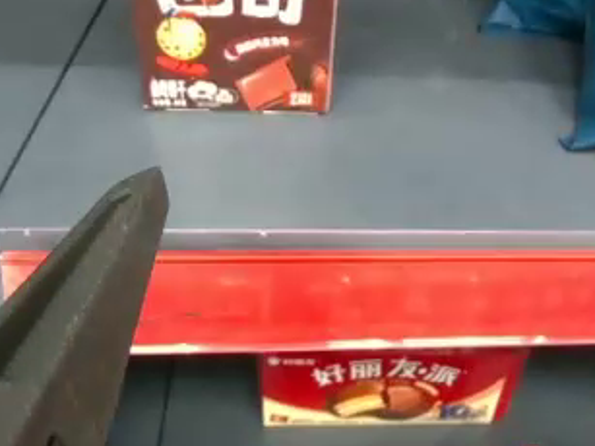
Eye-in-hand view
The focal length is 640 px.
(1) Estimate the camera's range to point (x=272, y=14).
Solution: 11.4 in.
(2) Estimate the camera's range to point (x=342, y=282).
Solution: 9.8 in.
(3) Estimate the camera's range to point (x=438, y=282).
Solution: 9.9 in.
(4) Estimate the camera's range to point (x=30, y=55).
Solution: 14.2 in.
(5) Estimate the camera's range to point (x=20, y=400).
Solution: 3.0 in.
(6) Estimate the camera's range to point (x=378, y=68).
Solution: 14.7 in.
